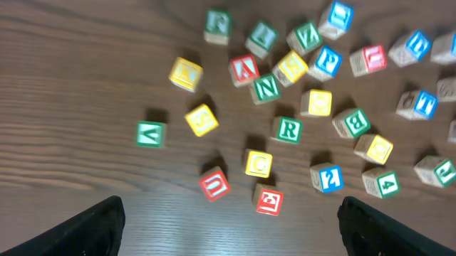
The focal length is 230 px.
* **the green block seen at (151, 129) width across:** 0.033 m
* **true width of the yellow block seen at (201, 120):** 0.030 m
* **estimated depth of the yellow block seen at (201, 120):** 0.284 m
